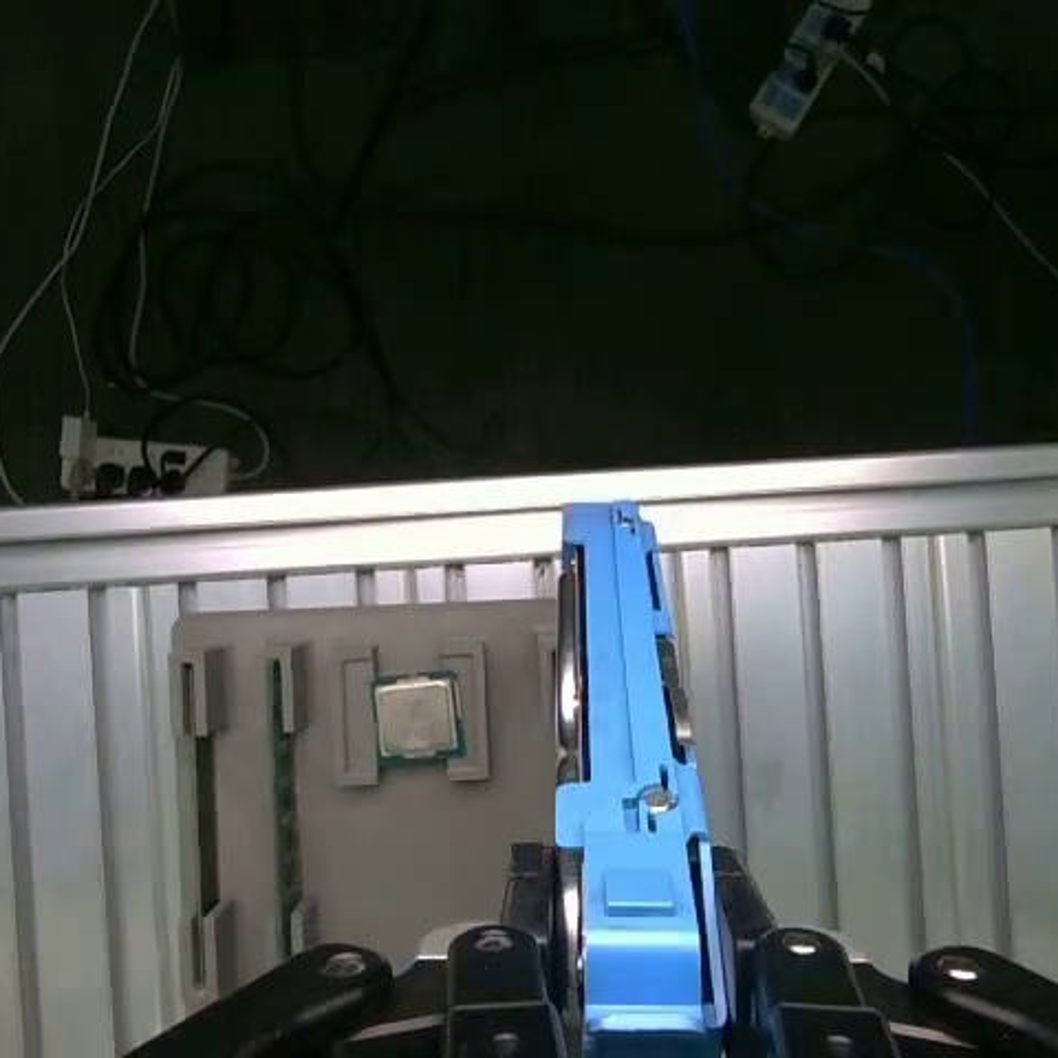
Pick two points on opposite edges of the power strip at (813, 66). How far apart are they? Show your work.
Actual span ≈ 7.5 cm
Endpoints: (784, 49), (830, 76)
Apparent span = sqrt((830 - 784)^2 + (76 - 49)^2) = 53 px
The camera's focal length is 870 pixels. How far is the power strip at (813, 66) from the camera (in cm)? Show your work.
Distance from the camera = focal length * actual span / apparent span = 870 * 7.5 / 53 = 123.1 cm
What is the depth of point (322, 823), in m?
0.382
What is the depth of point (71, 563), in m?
0.389
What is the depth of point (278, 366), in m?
1.228
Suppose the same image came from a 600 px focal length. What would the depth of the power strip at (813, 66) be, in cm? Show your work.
Distance from the camera = focal length * actual span / apparent span = 600 * 7.5 / 53 = 84.9 cm
